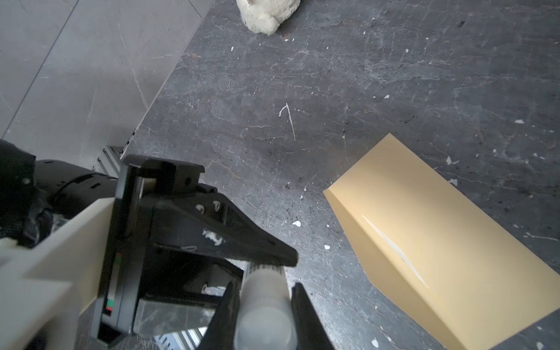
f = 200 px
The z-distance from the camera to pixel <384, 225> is 26.8 centimetres.
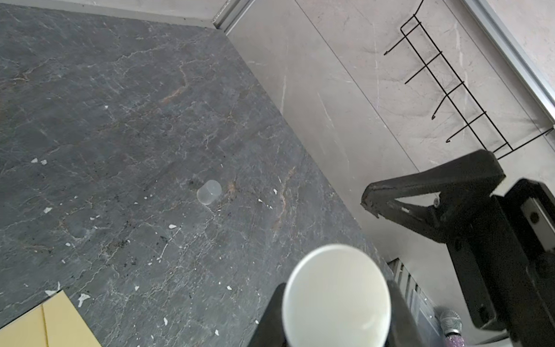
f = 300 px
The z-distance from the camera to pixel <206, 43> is 68.5 centimetres.
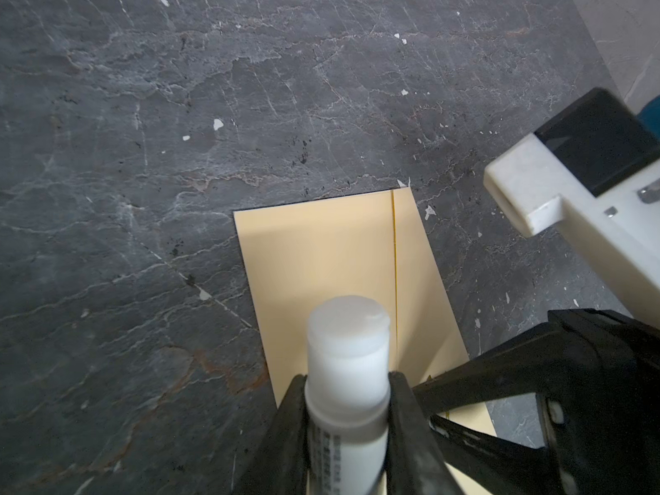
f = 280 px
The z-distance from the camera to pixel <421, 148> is 19.4 centimetres.
